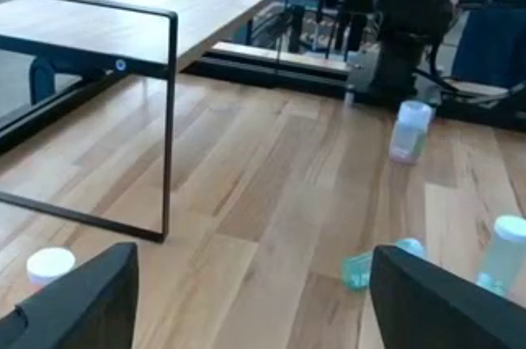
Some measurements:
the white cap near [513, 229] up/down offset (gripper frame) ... 9.8cm down.
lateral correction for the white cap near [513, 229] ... Right.
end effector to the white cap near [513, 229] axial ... 22.6cm.
